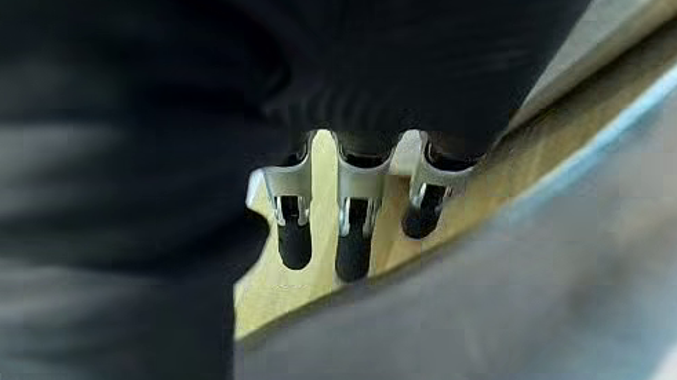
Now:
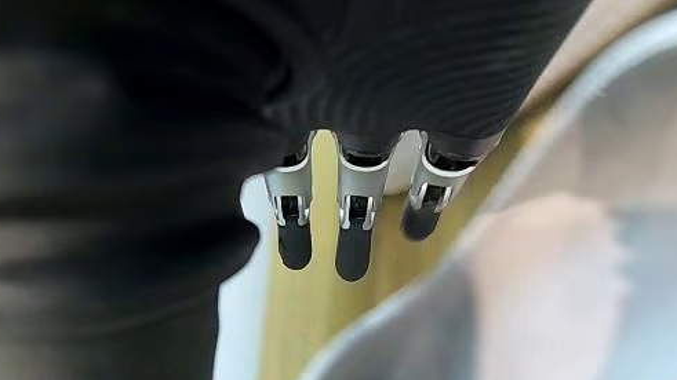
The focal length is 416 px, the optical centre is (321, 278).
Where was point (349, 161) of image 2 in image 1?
on the gripper
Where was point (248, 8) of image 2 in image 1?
on the gripper
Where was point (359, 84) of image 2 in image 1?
on the gripper
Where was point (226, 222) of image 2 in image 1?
on the gripper
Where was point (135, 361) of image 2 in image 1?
on the gripper
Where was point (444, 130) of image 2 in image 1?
on the gripper
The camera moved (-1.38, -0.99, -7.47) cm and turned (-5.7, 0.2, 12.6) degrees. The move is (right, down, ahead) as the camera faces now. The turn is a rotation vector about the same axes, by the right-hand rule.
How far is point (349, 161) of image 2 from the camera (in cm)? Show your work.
Same point in image 1: it moves with the camera, so can't triangulate
Estimated depth ~ 12.4 cm
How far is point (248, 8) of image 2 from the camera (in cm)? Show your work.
Same point in image 1: it moves with the camera, so can't triangulate
Estimated depth ~ 4.0 cm
